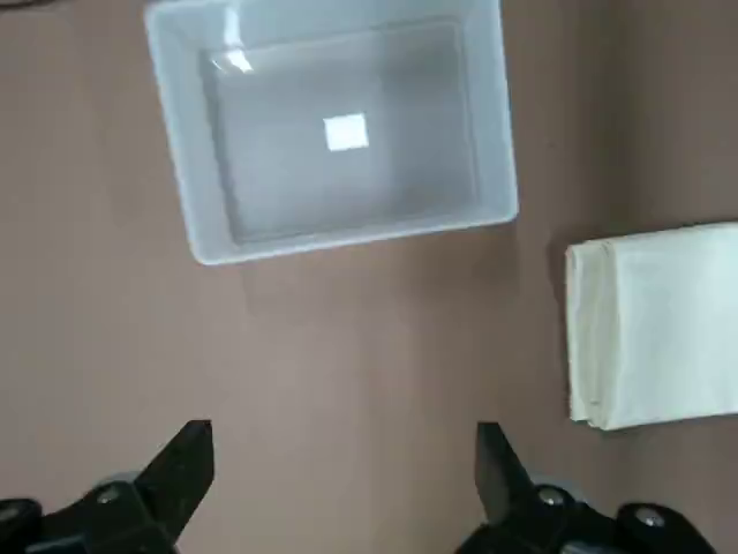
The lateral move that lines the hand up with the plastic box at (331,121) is forty-four millimetres to the left.
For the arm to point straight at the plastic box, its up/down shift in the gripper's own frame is one hundred ninety-one millimetres up.
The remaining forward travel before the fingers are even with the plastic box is three hundred ninety-one millimetres.
